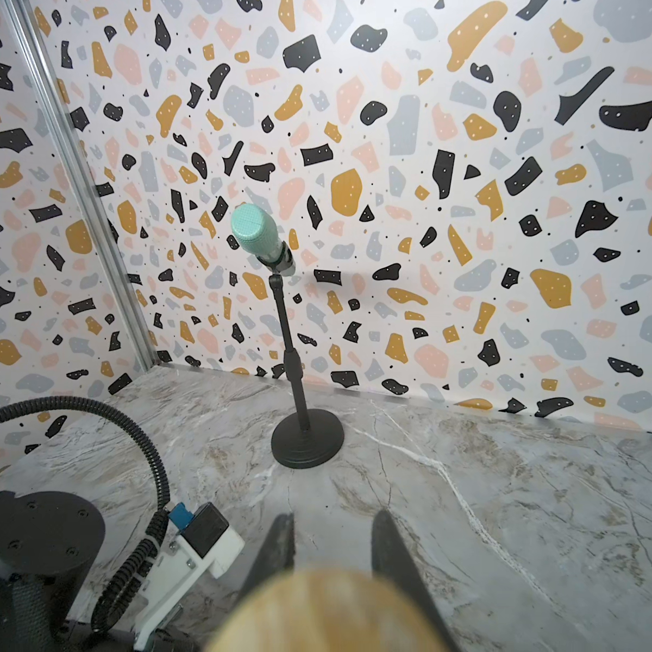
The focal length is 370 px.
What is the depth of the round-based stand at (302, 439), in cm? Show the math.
True size ≈ 11.2 cm
Endpoints: (271, 448), (343, 429)
Size in the image = √((343 − 271)² + (448 − 429)²) = 74 px
Depth = focal length × true size / size in the image = 370 × 11.2 / 74 = 56.0 cm
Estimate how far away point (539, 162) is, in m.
0.458
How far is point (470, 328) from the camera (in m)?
0.578
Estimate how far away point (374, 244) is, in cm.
58.9
